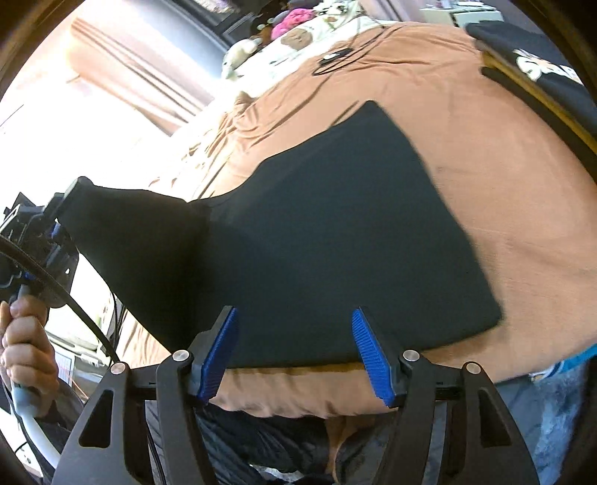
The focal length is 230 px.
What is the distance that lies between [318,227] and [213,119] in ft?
3.638

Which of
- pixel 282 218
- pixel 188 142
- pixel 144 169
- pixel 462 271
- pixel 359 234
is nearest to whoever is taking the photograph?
pixel 462 271

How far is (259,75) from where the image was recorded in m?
1.081

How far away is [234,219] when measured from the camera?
0.981 ft

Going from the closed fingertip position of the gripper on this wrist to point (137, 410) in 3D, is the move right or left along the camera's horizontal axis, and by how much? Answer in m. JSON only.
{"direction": "left", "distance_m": 0.055}

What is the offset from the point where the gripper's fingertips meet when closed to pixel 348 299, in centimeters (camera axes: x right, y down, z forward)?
(3.6, -0.2, 4.0)

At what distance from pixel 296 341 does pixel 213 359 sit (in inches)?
4.22

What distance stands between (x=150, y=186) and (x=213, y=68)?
1.258 metres

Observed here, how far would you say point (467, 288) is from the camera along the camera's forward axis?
0.394ft

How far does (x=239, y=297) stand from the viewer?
0.235 m

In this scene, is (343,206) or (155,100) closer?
(343,206)

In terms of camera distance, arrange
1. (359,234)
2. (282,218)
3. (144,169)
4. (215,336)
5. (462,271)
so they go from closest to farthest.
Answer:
(215,336) → (462,271) → (359,234) → (282,218) → (144,169)

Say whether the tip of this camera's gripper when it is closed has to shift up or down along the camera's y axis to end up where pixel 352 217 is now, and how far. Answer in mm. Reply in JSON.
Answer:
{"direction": "up", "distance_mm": 68}

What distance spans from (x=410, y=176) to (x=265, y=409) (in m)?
0.247

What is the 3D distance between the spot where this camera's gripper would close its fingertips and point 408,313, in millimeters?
72

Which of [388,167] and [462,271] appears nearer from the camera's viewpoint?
[462,271]

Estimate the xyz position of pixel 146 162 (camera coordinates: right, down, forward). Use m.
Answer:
(-1.197, -0.724, 1.484)

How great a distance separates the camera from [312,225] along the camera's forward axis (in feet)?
0.732

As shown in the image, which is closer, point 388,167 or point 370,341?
point 370,341

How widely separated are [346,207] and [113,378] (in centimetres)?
20.9

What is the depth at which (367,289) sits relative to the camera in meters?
0.164

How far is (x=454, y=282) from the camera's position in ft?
0.418

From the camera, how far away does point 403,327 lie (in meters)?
0.137

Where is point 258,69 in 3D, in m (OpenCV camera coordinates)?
(-0.285, -1.318, 1.287)

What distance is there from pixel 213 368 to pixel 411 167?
22.0 centimetres

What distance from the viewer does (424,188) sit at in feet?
0.579

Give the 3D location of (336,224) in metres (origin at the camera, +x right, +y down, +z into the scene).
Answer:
(0.035, -0.026, 0.208)
